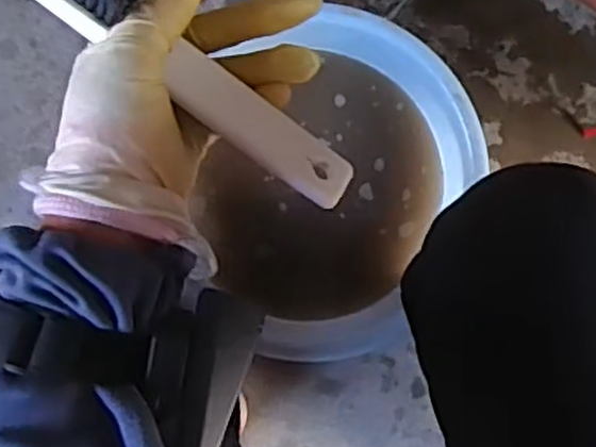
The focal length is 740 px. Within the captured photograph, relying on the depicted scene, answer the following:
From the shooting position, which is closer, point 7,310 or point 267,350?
point 7,310

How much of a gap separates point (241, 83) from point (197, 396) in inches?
5.65

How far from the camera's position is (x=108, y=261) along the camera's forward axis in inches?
11.81

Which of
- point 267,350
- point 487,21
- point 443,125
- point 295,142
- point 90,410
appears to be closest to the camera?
point 90,410

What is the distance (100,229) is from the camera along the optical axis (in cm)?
30.7

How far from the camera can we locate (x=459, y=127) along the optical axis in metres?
0.737

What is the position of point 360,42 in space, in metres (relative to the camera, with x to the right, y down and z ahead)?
(0.064, -0.187, 0.750)

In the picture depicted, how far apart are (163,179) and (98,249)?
44 mm

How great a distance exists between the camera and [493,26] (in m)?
0.842

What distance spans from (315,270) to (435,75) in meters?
0.298

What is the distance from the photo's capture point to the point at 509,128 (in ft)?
2.765

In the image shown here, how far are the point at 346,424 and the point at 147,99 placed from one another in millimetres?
575

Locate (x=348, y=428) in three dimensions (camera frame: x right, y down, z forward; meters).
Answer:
(0.055, 0.216, 0.813)

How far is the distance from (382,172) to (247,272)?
0.213m

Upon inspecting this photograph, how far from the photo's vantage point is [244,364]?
0.320 meters

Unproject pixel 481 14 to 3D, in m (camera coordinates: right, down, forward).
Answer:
(0.215, -0.244, 0.841)

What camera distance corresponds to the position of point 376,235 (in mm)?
782

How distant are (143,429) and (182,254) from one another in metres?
0.074

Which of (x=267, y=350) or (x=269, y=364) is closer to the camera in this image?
(x=267, y=350)

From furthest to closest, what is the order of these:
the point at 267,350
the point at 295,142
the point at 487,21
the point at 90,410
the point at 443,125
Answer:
the point at 487,21, the point at 443,125, the point at 267,350, the point at 295,142, the point at 90,410

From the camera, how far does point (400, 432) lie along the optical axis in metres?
0.814

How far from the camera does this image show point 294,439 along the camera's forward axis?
2.660 feet

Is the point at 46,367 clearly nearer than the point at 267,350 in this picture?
Yes
